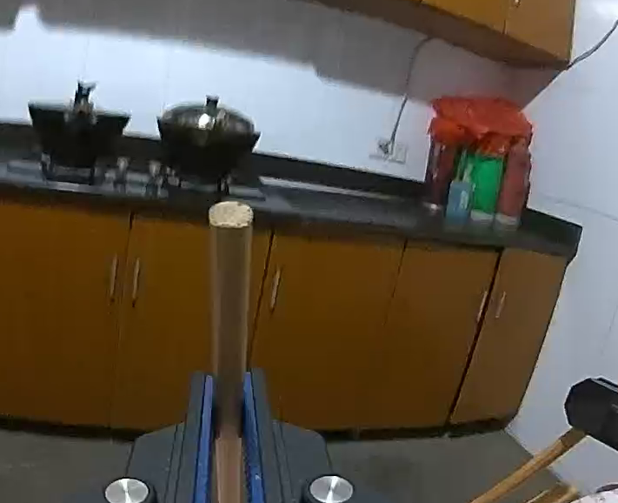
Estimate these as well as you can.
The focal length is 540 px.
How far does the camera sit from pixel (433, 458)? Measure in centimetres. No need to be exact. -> 179 centimetres
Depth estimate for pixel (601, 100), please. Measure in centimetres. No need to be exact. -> 178 centimetres
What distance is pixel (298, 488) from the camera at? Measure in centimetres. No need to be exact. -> 8 centimetres
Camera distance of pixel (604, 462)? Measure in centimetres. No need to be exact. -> 159 centimetres
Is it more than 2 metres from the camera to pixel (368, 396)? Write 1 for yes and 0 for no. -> 0
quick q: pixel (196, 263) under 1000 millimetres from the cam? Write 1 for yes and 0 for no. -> 0
